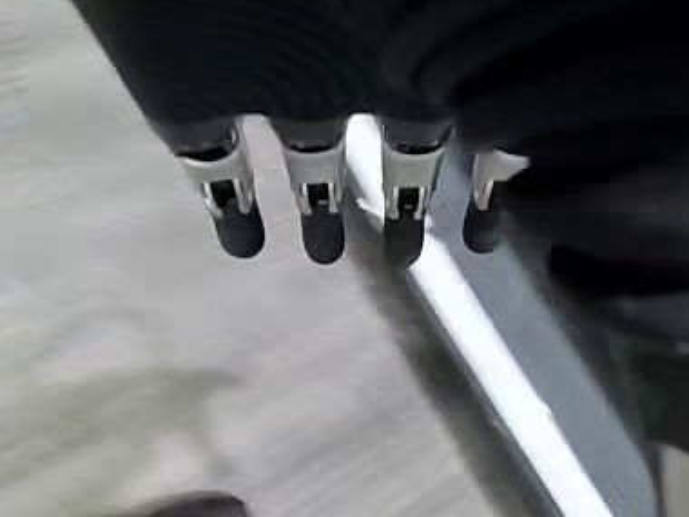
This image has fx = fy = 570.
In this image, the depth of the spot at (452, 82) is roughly 64 mm.
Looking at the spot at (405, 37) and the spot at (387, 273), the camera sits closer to the spot at (405, 37).
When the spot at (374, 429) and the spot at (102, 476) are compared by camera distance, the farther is the spot at (374, 429).
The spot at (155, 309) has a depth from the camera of 591 mm.
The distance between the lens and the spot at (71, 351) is 557 mm.
